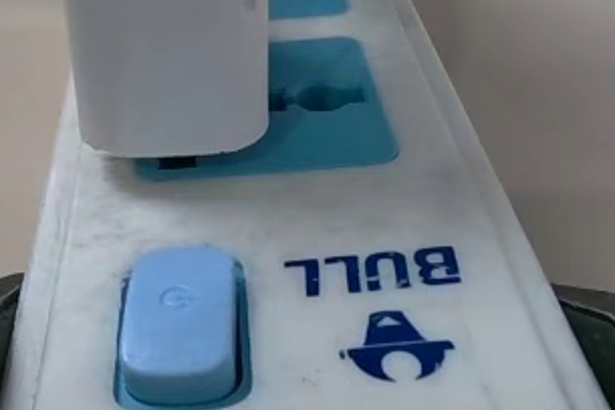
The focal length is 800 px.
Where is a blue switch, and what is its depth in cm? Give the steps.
Pixel: (184, 334)
Edges: (119, 329), (244, 329)
Apparent size = 244 − 119 = 125 px
True size ≈ 1.1 cm
Depth = focal length × true size ÷ apparent size = 800 × 1.1 ÷ 125 = 7.0 cm
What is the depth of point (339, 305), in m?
0.076
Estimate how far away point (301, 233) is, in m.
0.083
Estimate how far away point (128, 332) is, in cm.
7.1
